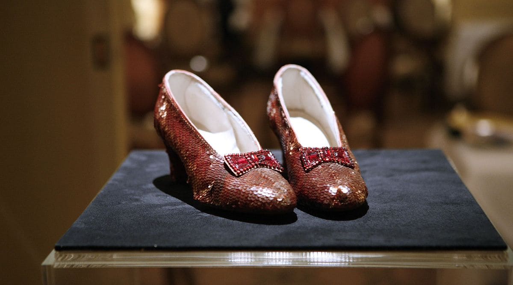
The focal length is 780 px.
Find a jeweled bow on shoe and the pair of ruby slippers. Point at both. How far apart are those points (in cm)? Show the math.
Jeweled bow on shoe: pixel (252, 161), depth ≈ 76.1 cm
Pair of ruby slippers: pixel (243, 158), depth ≈ 76.2 cm
Gap in the image plane ≈ 0.9 cm
Depth gap = 76.2 - 76.1 = 0.1 cm
Distance = √(gap in the image plane² + depth gap²) = √(0.9² + 0.1²) = 0.9 cm
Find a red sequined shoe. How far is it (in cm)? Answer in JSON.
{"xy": [313, 143], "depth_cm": 87.0}
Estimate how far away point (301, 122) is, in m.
0.90
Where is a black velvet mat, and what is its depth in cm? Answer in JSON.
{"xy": [378, 223], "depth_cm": 72.7}
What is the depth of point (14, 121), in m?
0.85
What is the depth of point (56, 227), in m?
0.96
